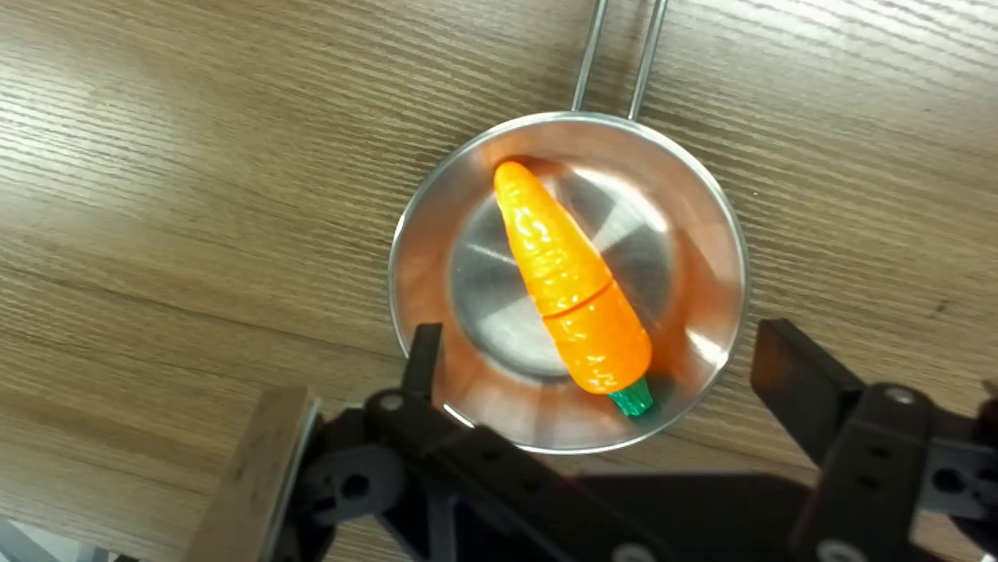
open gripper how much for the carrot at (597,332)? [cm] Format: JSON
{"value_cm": 3.1}
